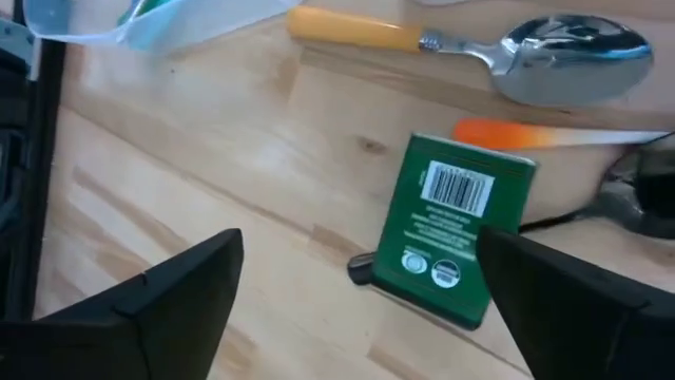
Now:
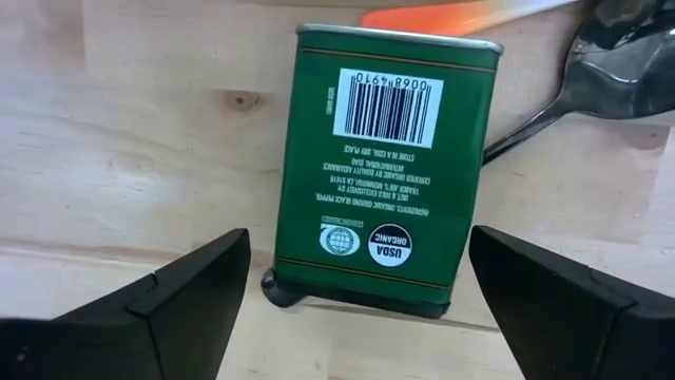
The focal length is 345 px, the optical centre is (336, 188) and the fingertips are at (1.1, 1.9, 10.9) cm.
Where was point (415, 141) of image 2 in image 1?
[471, 211]
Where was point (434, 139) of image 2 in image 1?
[483, 212]
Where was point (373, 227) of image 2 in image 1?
[436, 260]
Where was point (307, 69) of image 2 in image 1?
[411, 157]
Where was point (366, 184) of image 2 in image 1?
[436, 231]
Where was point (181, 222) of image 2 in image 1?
[310, 208]
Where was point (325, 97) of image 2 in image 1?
[419, 175]
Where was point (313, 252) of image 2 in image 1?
[396, 266]
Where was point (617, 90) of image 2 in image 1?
[631, 212]
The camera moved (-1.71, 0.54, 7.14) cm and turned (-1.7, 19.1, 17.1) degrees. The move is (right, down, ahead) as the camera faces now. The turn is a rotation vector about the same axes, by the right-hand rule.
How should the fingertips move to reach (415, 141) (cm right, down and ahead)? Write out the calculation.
Same point in image 1: (471, 211)
Lens distortion: small
Corrected for the turn = (471, 211) rotated by (1.7, -19.1, -17.1) degrees = (350, 178)
Disparity in x = 350 - 415 = -65 px
Pixels from centre = 350 - 336 = 14 px
Depth = (focal length * move right - pixels from centre * move ahead) / disparity = (345 * (-1.71) - 14 * 7.14) / (-65) = (-589.95 - 99.96) / (-65) = -689.91 / (-65) = 10.6 cm
Right of the camera = (x - centre x) * depth / focal length = (415 - 336) * 10.6 / 345 = 2.4 cm
Down from the camera = (y - centre y) * depth / focal length = (141 - 188) * 10.6 / 345 = -1.4 cm
From the fingertips = (right, down, depth) - fingertips = (2.4, -1.4, 10.6) - (1.1, 1.9, 10.9) = (1.3, -3.3, -0.3) cm
Would the fingertips close on that exact spot? no
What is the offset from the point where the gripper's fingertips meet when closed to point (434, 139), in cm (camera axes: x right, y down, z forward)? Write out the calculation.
Same point in image 1: (483, 212)
Lens distortion: small
Corrected for the turn = (483, 212) rotated by (1.7, -19.1, -17.1) degrees = (361, 176)
Disparity in x = 361 - 434 = -73 px
Pixels from centre = 361 - 336 = 25 px
Depth = (focal length * move right - pixels from centre * move ahead) / disparity = (345 * (-1.71) - 25 * 7.14) / (-73) = (-589.95 - 178.5) / (-73) = -768.45 / (-73) = 10.5 cm
Right of the camera = (x - centre x) * depth / focal length = (434 - 336) * 10.5 / 345 = 3.0 cm
Down from the camera = (y - centre y) * depth / focal length = (139 - 188) * 10.5 / 345 = -1.5 cm
From the fingertips = (right, down, depth) - fingertips = (3.0, -1.5, 10.5) - (1.1, 1.9, 10.9) = (1.9, -3.4, -0.4) cm
Would the fingertips close on that exact spot? no
